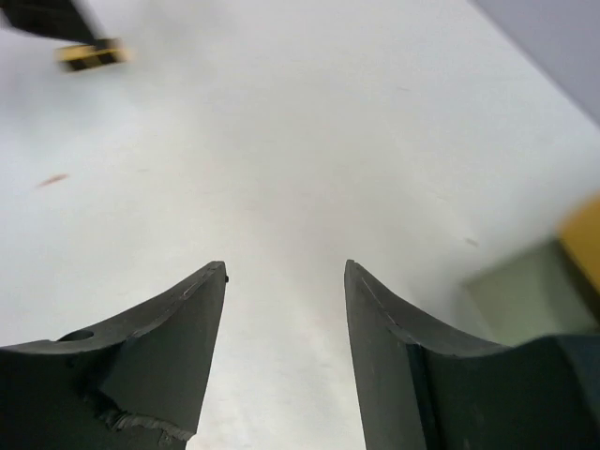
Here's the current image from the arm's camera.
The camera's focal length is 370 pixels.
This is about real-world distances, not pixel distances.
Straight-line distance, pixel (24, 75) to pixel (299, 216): forty-four centimetres.
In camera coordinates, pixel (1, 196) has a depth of forty-three centimetres.
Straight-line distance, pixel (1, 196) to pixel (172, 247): twenty-three centimetres.
